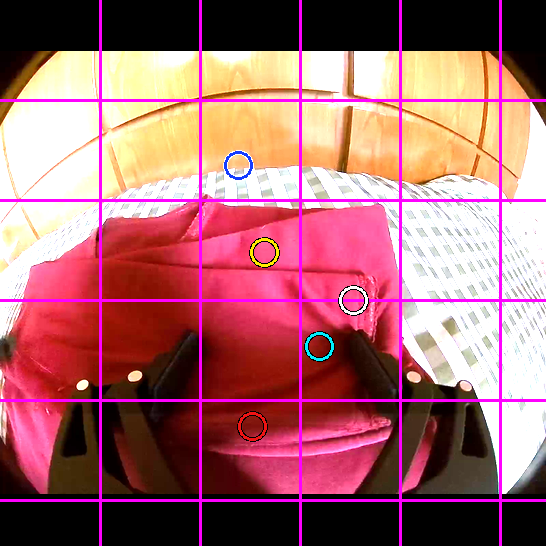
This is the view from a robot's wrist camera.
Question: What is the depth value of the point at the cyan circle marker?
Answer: 0.107 m.

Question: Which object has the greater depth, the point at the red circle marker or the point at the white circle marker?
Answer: The point at the white circle marker.

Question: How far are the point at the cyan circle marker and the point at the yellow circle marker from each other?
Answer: 0.068 m.

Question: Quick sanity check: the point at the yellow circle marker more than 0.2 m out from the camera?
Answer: Nope.

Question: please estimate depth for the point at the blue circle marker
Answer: 0.308 m.

